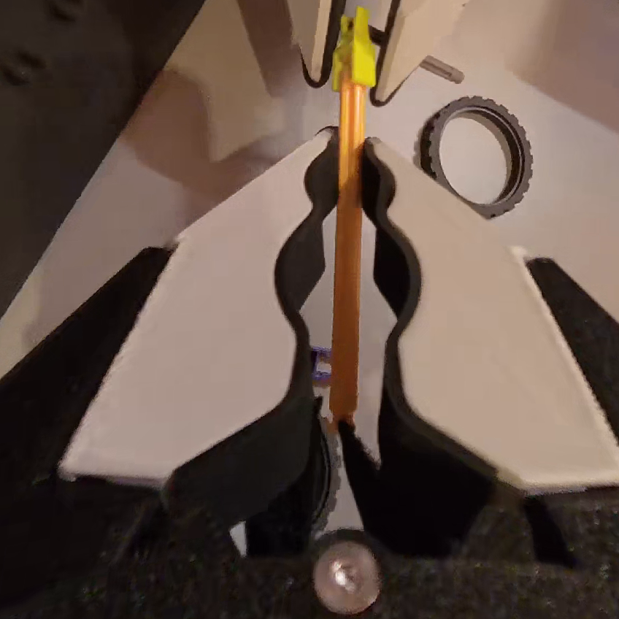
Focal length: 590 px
which is deeper the yellow connector @ [352, 57] or point [90, 180]
Answer: point [90, 180]
depth check: point [56, 398] vs point [423, 533], which is farther
Answer: point [423, 533]
What's the distance to the thin orange rod @ [347, 258] from the camera position? A rough figure will do. Write numbers in words.
Answer: five inches
Tell me the distance from the viewpoint to point [183, 271]. A rough figure will do. Write numbers in words.
Answer: four inches
Give the depth of point [448, 352] relative to the camera. A rough figure will do. Write numbers in words.
Answer: three inches
depth from camera for point [106, 414]
A rough figure will do. Write numbers in words.
Answer: three inches
What's the length of the vector from the thin orange rod @ [347, 258] to the yellow connector @ [352, 57]? A rough figure will do. Write numbers in words.
Answer: two inches
I'd like to know the distance between point [90, 180] and point [106, 414]. A rough figure will do. Write numbers in words.
Answer: five inches
